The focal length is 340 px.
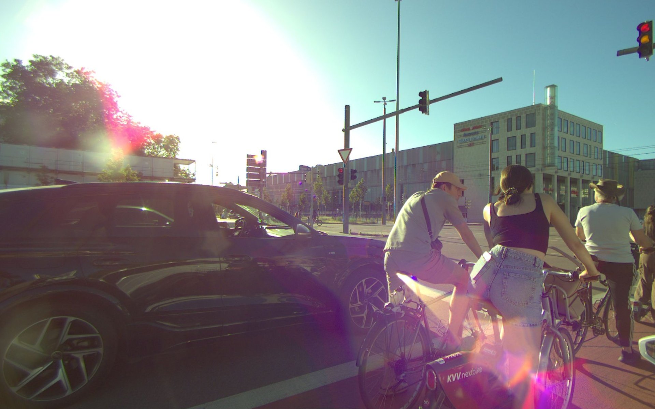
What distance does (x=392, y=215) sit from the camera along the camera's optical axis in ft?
8.92

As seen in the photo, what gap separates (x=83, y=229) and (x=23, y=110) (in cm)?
5740

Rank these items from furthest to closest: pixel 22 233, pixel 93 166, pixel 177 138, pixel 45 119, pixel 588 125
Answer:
1. pixel 588 125
2. pixel 177 138
3. pixel 45 119
4. pixel 93 166
5. pixel 22 233

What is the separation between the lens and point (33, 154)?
3811cm

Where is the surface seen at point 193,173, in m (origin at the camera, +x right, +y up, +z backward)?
(-19.22, 4.47, -47.51)

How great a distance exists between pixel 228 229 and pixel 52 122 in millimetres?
53856

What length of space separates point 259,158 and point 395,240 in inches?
1257

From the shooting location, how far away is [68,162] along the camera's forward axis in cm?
3981

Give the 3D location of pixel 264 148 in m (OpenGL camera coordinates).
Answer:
(-6.53, 5.64, -33.36)

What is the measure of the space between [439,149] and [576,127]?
87.3ft

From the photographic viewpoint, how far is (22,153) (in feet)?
123

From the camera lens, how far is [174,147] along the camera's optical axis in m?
66.4

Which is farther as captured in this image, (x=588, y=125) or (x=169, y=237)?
(x=588, y=125)

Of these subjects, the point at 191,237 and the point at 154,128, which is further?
the point at 154,128

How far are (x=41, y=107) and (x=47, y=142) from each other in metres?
4.56

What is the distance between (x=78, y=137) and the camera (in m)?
45.6

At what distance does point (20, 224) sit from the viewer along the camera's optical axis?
2.47m

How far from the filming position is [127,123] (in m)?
50.0

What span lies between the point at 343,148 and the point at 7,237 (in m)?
14.5

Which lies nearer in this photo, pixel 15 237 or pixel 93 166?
pixel 15 237

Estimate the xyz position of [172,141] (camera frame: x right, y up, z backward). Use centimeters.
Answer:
(-3010, 1204, -6409)

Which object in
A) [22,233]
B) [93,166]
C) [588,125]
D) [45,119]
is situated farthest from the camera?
[588,125]

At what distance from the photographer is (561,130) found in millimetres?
64814
